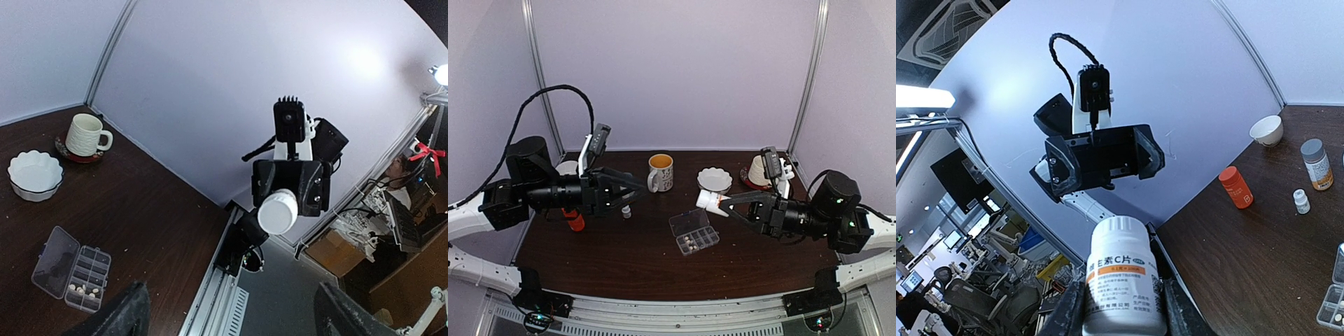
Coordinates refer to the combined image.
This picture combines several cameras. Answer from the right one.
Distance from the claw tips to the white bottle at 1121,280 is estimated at 0.017 meters.
